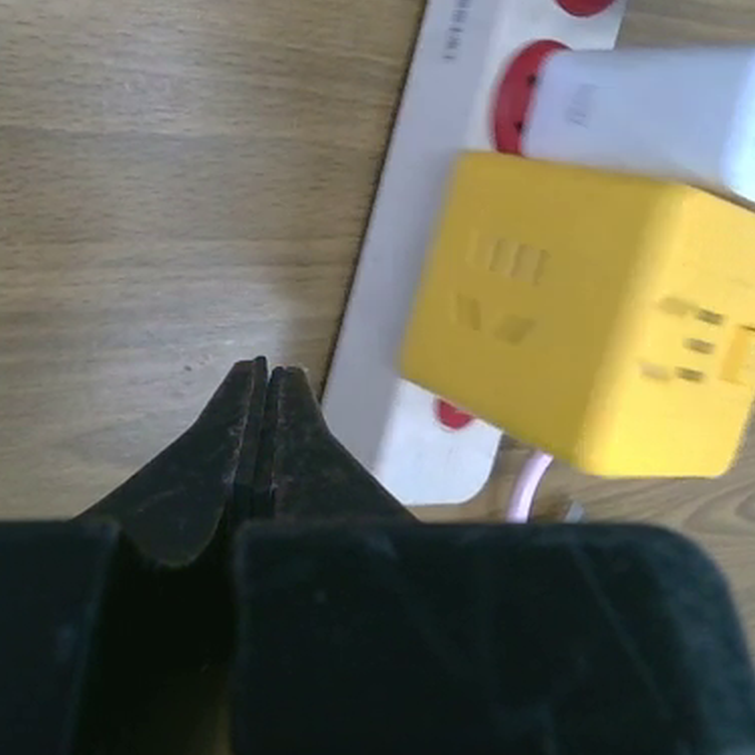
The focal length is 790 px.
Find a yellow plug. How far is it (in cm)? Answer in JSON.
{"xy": [598, 311], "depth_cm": 15.1}
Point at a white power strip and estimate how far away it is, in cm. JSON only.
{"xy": [490, 5], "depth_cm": 19.3}
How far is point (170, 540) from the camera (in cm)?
7.1
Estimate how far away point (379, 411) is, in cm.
20.9
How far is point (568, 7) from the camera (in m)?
0.198
